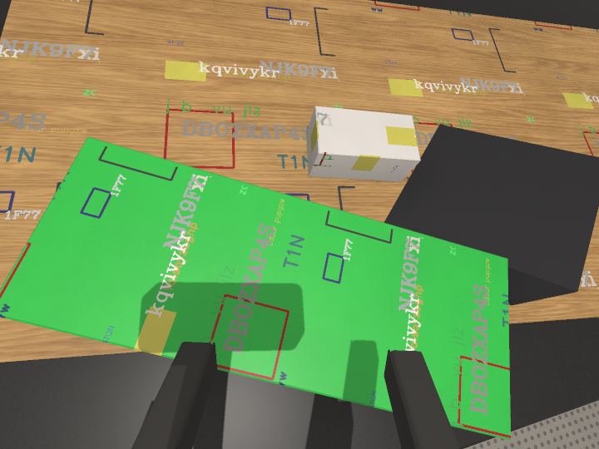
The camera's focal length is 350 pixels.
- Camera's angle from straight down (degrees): 24
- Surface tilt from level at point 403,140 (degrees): 0
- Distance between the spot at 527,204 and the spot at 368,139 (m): 0.13
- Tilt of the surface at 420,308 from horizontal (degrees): 0
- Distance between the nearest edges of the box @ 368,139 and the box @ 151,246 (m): 0.05
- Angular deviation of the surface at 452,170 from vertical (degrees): 64
